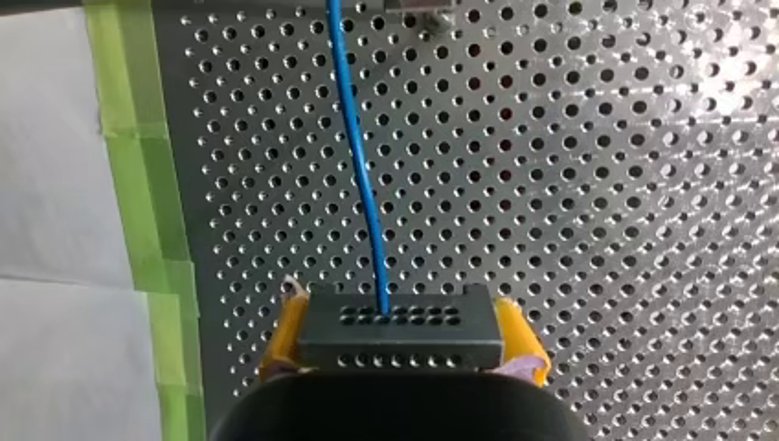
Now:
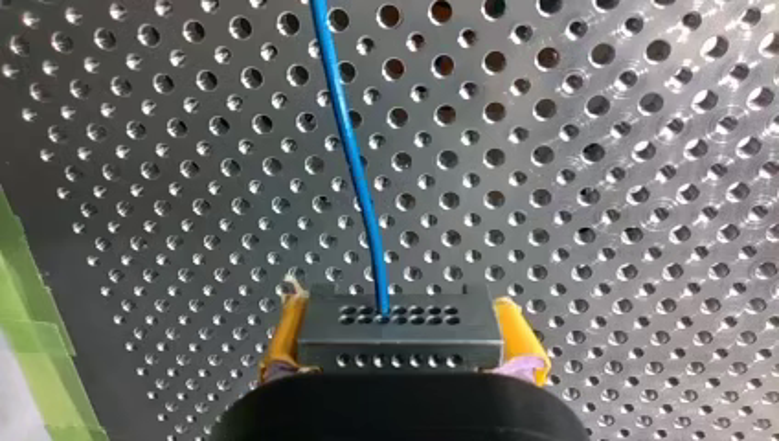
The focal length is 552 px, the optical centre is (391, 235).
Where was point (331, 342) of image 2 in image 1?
moved
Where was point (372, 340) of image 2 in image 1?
moved
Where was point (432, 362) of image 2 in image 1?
moved
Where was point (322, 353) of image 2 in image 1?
on the gripper
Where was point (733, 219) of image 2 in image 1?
out of view
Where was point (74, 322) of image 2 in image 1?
out of view
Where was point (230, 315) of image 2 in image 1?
out of view
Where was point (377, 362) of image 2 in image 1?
moved
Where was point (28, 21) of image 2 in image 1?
[253, 347]
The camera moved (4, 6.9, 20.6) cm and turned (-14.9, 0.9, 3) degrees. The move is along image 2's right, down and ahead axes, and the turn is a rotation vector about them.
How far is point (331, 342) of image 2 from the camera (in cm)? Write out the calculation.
Same point in image 1: it moved, so can't triangulate
Depth ~ 10.5 cm
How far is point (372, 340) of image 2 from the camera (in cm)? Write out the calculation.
Same point in image 1: it moved, so can't triangulate
Depth ~ 10.5 cm
